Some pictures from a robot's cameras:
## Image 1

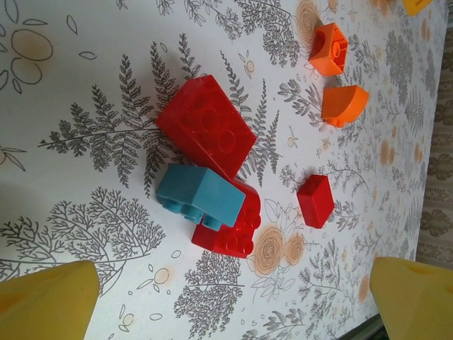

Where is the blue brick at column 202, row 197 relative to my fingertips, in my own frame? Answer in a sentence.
Measured from the fingertips in the gripper frame, the blue brick at column 202, row 197 lies 0.6 inches to the left, 0.2 inches up and 1.5 inches forward.
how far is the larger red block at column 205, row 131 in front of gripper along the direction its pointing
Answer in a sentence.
The gripper's remaining advance to be level with the larger red block at column 205, row 131 is 2.5 inches.
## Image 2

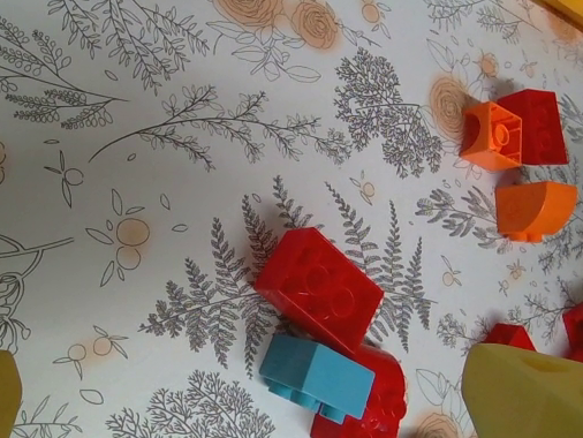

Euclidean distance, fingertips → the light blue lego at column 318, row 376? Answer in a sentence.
Distance from the claw tips to the light blue lego at column 318, row 376 is estimated at 3.4 inches.
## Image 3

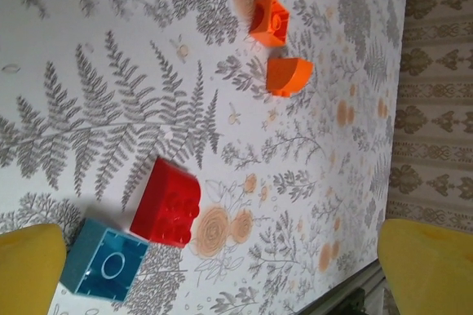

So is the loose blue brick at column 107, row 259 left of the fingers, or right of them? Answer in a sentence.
Relative to the gripper, the loose blue brick at column 107, row 259 is on the left.
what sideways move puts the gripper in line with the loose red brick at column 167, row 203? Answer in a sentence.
The TCP must translate sideways to align with the loose red brick at column 167, row 203, by 1.2 inches to the left.
